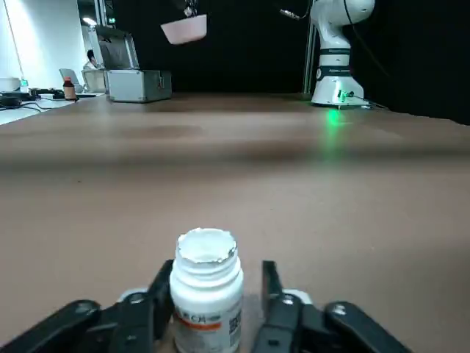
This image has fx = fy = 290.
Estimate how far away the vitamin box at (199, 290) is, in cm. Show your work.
Real span ≈ 3.0 cm
Edge pixels: (170, 290), (242, 290)
Apparent span = 242 - 170 = 72 px
Distance = focal length * real span / apparent span = 290 * 3.0 / 72 = 12.1 cm
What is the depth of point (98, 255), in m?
0.205
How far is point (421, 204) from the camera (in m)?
0.292
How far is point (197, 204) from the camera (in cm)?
28.6
